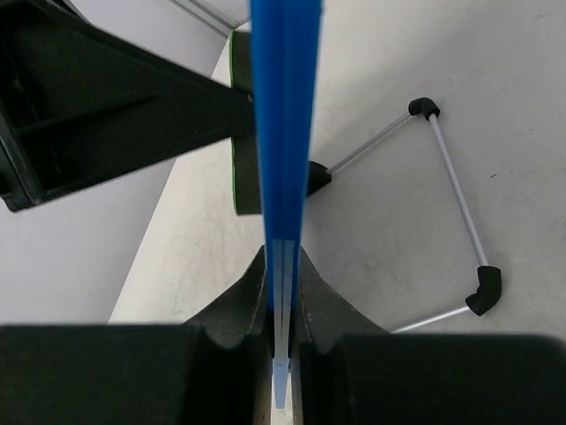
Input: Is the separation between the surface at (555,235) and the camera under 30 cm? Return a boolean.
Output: True
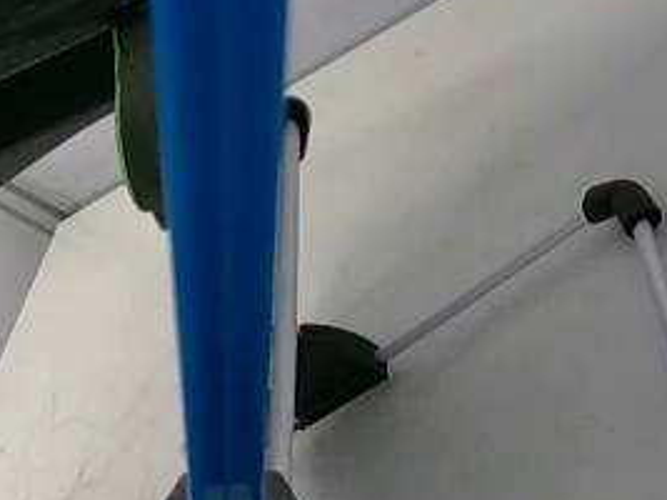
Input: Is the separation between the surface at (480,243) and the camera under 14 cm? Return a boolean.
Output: False
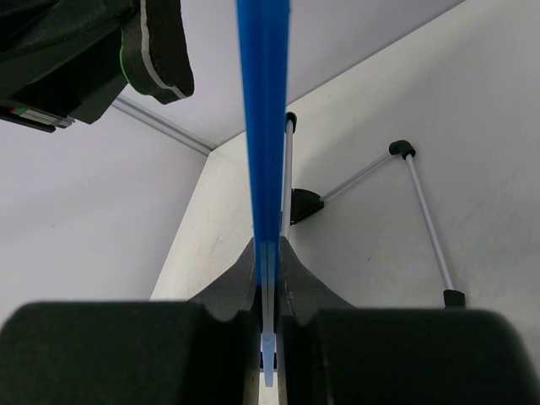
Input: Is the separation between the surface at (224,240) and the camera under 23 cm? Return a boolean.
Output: False
